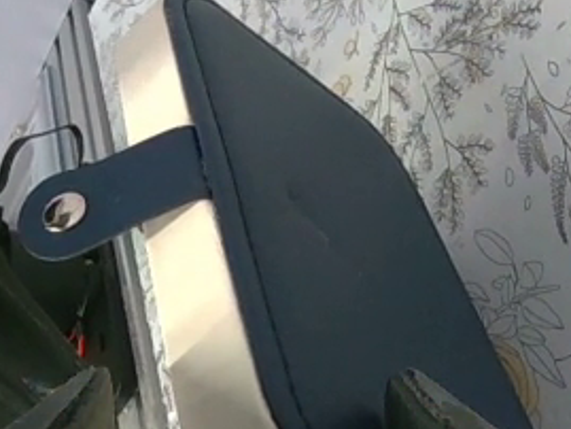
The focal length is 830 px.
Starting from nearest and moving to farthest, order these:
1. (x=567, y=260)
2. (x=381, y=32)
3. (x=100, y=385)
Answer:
(x=100, y=385), (x=567, y=260), (x=381, y=32)

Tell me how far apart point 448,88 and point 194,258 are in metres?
0.184

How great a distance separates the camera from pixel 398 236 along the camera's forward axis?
212 mm

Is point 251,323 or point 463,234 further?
point 463,234

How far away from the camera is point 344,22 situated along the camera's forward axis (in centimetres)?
38.1

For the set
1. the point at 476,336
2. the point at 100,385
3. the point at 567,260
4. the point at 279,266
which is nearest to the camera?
the point at 100,385

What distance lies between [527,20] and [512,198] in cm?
6.3

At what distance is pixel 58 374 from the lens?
274 mm

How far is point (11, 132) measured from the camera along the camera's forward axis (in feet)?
2.637

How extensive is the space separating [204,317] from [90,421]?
0.030m

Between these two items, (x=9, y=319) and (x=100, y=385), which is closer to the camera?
(x=100, y=385)

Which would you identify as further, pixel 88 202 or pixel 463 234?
pixel 463 234

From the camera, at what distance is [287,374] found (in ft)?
0.455

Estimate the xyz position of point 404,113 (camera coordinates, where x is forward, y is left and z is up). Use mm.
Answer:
(331, -46, 39)

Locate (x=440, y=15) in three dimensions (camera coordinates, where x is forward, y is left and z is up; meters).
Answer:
(0.327, -0.059, 0.075)

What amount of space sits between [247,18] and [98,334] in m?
0.204

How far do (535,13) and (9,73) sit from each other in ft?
1.918

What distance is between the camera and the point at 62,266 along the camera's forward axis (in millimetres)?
498

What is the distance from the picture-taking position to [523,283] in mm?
263

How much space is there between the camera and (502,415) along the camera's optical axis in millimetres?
200

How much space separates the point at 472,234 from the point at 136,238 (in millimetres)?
274

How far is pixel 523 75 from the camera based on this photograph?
0.285m

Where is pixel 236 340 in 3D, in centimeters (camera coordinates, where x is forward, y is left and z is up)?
(14.1, 0.8, -2.2)
